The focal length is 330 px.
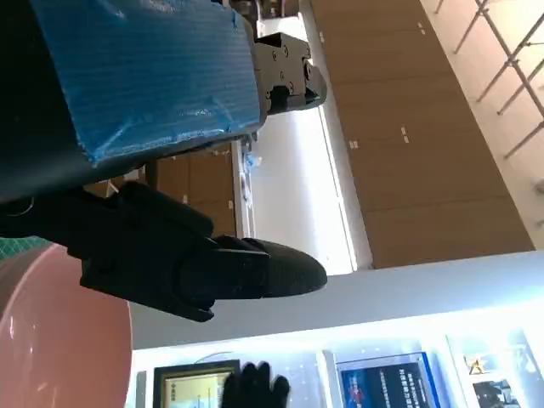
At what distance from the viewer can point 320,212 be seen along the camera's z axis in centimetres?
214.2

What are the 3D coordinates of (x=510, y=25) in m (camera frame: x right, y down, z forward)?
(1.873, -1.410, 2.583)

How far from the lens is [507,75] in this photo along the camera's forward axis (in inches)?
100.31

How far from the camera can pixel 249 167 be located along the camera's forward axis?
2302 mm

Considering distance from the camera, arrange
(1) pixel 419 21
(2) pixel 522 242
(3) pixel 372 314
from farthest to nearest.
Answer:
(1) pixel 419 21
(2) pixel 522 242
(3) pixel 372 314

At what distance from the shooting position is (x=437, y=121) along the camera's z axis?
6.602 feet

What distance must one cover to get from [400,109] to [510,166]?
0.936 metres

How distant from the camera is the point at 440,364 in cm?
98.3

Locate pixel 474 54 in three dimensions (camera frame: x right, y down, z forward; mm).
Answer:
(1647, -1223, 2664)

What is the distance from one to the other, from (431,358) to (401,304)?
219 millimetres

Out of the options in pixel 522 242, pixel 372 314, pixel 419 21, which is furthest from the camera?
pixel 419 21

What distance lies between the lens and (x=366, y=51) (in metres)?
2.321

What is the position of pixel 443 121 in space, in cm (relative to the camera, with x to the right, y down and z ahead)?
(104.5, -51.0, 200.5)

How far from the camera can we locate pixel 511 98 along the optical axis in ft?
7.990

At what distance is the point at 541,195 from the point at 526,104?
2.393ft

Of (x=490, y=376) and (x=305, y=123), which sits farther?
(x=305, y=123)

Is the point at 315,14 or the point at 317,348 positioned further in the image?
the point at 315,14

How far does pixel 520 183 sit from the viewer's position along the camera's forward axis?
7.314 ft

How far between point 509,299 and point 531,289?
0.077m

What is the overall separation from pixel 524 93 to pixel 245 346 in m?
2.761

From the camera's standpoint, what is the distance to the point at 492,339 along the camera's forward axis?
40.51 inches

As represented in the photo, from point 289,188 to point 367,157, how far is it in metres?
0.558

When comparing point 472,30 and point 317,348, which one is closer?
point 317,348
